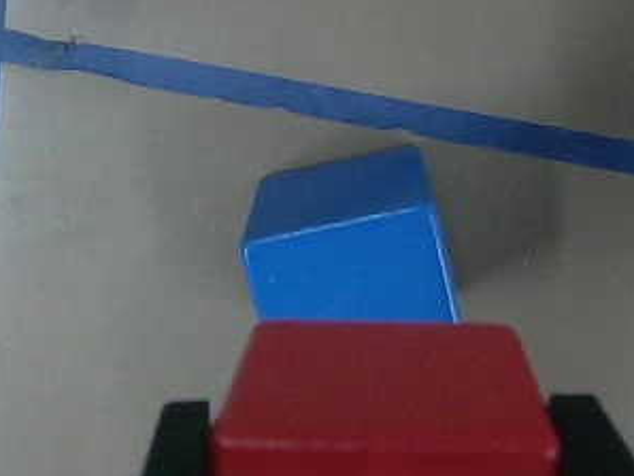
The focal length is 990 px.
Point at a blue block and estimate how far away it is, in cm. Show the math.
Location: (345, 245)
Endpoints: (248, 272), (442, 230)
Apparent size = √((442 − 248)² + (272 − 230)²) = 198 px
Real size ≈ 4.8 cm
Distance from the camera = focal length × real size ÷ apparent size = 990 × 4.8 ÷ 198 = 24.0 cm
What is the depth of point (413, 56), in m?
0.279
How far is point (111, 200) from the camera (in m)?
0.293
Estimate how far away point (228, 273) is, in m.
0.297
